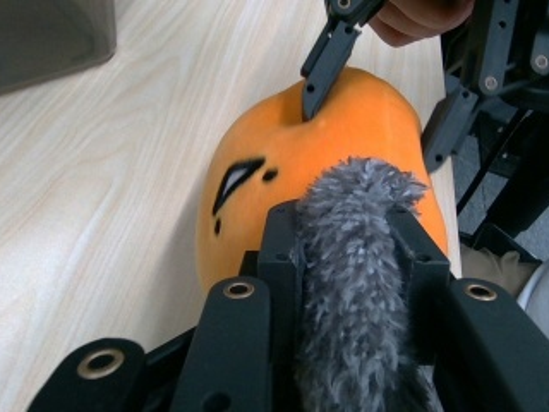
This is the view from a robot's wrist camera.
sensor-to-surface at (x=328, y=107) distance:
148 millimeters.
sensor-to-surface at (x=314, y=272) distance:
80 millimeters.
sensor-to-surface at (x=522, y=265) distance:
384 millimeters.
